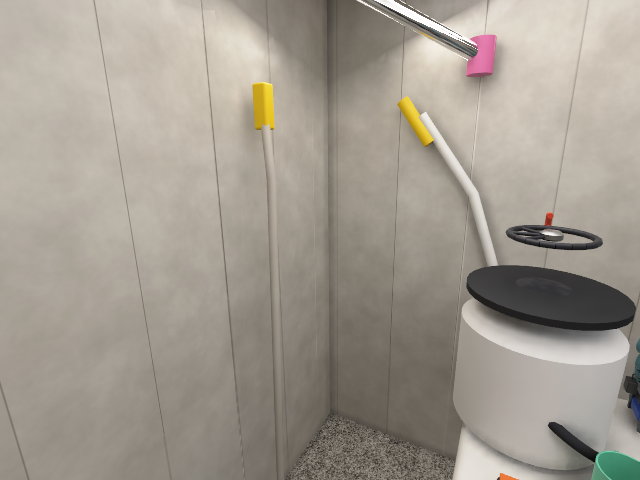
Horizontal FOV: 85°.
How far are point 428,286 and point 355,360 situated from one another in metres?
0.618

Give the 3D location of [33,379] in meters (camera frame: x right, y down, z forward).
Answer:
(-0.571, 0.278, 0.693)

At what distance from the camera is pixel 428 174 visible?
4.895 feet

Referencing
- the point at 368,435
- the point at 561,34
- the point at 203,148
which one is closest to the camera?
the point at 203,148

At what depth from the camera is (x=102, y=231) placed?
77.9cm

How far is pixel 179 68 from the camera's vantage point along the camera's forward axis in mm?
907

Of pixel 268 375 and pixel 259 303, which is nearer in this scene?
pixel 259 303

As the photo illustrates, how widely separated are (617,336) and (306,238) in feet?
3.660

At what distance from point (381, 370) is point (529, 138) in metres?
1.285

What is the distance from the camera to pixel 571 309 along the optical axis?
2.572 ft

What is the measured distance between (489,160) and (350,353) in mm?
1193

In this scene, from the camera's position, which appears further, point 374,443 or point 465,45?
point 374,443

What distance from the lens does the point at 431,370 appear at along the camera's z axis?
1.706 m

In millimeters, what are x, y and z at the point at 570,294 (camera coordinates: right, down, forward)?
(620, 135, 861)

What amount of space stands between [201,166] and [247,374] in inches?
31.07

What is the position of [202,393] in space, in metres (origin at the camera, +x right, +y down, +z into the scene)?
(-0.377, 0.493, 1.117)

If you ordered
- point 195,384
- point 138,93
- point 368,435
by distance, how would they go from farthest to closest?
point 368,435
point 195,384
point 138,93

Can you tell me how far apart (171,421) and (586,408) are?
3.522 feet

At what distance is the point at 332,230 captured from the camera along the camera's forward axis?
1.781 m

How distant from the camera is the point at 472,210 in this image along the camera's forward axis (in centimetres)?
140.8

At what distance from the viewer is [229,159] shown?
1105 mm

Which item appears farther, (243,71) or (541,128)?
(541,128)

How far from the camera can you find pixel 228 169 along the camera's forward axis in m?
1.106
